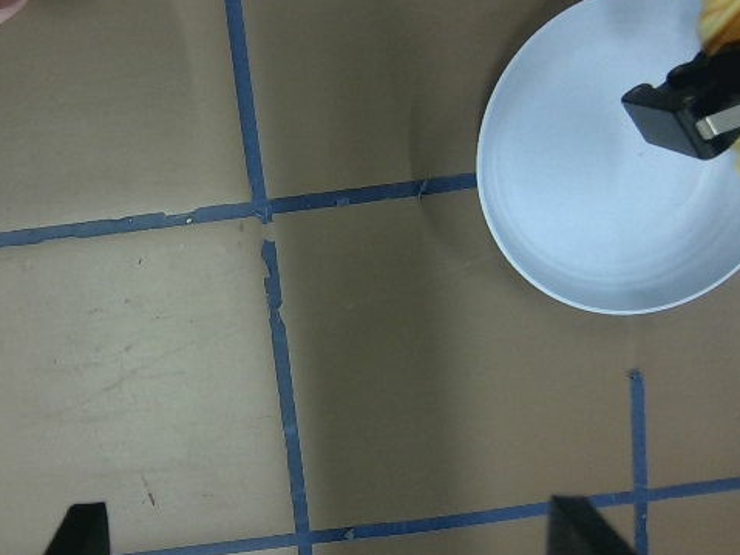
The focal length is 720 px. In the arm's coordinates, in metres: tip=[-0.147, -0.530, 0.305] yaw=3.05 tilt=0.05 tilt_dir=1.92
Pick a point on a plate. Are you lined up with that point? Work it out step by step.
Plate: pixel (621, 224)
Where the gripper would land: (279, 272)
Gap right in the picture ≈ 0.223 m
Gap up in the picture ≈ 0.028 m
Picture right, in the arm's axes = (cos(yaw), sin(yaw)) = (cos(3.05), sin(3.05)) = (-0.996, 0.091)
Picture up, in the arm's axes = (-sin(yaw), cos(yaw)) = (-0.091, -0.996)
Move = gap right × picture right + gap up × picture up = 0.223 × (-0.996, 0.091) + 0.028 × (-0.091, -0.996) = (-0.225, -0.008) m
Goal = tip + move = (-0.147, -0.530) + (-0.225, -0.008) = (-0.372, -0.538) m
Distance to move = √((-0.225)² + (-0.008)²) = 0.225 m
Lined up (within 0.02 m)? 0.225 ≥ 0.02, so no
